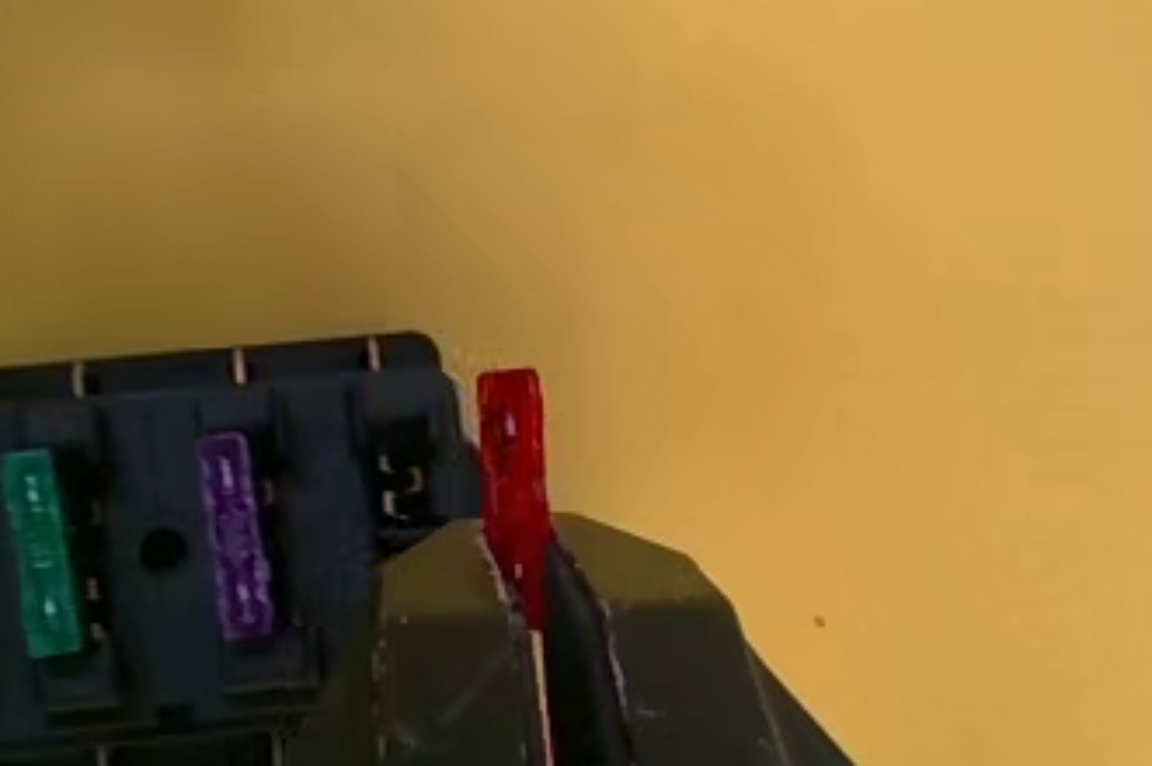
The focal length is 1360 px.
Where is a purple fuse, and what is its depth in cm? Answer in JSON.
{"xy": [224, 457], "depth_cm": 14.3}
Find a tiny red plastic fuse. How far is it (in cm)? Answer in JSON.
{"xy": [516, 510], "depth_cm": 10.3}
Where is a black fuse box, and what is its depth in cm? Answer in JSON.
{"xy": [92, 597], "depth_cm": 14.2}
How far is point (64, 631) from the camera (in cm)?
13.7
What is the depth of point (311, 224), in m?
0.172
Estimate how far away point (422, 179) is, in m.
0.174
